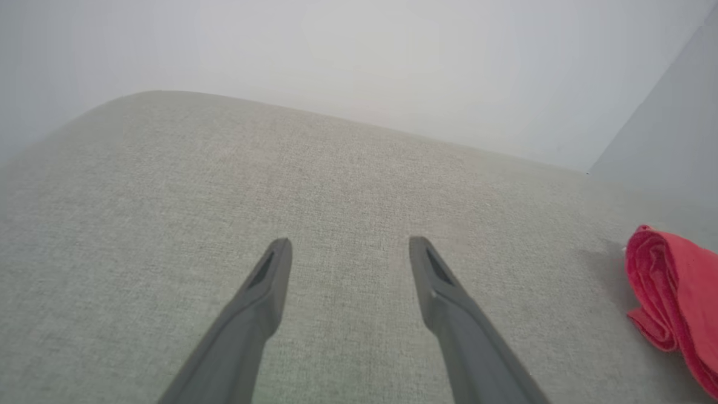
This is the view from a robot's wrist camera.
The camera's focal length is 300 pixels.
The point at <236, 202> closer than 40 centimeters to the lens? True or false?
True
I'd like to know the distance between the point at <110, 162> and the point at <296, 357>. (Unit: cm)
23.8 centimeters
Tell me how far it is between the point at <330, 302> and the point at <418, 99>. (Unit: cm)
52.8 centimeters
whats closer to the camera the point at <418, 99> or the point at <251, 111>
The point at <251, 111>
